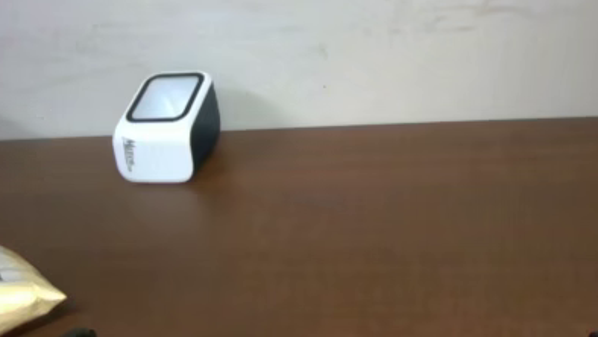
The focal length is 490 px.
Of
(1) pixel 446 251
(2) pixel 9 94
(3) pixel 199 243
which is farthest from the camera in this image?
(2) pixel 9 94

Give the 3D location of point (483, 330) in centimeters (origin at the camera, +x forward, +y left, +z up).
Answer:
(31.2, -12.1, -10.6)

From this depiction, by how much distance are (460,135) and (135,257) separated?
1.231ft

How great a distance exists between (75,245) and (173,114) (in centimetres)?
16.5

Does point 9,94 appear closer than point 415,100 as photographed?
No

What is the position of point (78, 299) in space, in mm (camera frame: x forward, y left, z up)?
(395, 171, -102)

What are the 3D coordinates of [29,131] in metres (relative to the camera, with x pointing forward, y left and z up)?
(0.728, 0.380, 0.053)

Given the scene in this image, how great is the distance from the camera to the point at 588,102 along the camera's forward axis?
56.8 cm

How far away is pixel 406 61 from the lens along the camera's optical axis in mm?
585

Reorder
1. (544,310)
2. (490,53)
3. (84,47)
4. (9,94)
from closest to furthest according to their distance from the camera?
(544,310)
(490,53)
(84,47)
(9,94)

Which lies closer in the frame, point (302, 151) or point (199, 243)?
point (199, 243)

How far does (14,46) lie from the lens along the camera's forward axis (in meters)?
0.67

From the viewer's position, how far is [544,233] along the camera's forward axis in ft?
1.28

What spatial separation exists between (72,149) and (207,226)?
0.31 meters

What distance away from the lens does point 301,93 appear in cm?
62.8

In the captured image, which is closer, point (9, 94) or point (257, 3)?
point (257, 3)

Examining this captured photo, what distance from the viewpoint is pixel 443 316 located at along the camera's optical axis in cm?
32.7

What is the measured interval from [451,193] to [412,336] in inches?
7.33

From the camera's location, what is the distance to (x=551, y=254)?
36.7 centimetres

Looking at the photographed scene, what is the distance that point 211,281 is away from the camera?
1.293ft

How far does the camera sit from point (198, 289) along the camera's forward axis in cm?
38.7

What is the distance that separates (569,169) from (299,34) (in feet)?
1.10

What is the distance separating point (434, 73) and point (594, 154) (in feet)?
0.65
